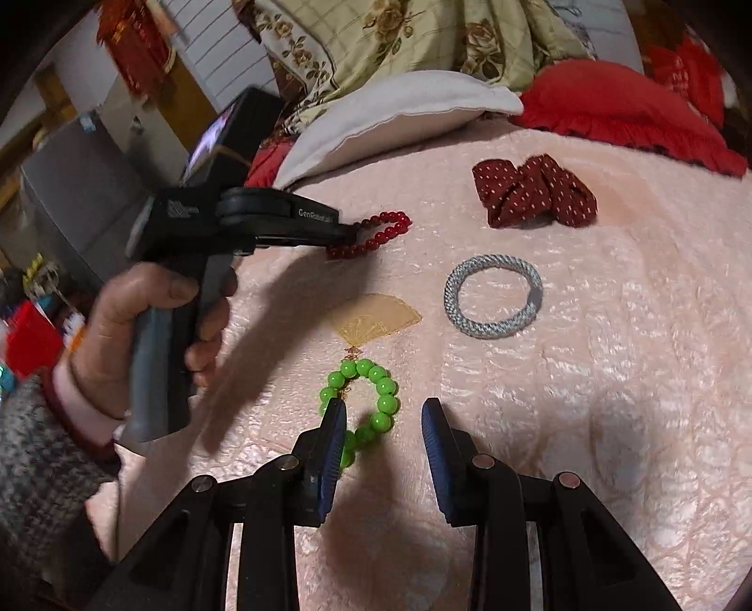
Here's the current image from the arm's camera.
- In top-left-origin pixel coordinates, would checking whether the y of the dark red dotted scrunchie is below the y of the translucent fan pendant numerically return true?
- yes
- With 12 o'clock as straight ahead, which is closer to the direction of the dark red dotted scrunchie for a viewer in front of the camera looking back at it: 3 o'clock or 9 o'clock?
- 9 o'clock
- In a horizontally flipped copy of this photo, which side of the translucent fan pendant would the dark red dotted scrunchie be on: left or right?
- left
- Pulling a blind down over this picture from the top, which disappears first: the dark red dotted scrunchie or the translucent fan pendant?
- the dark red dotted scrunchie
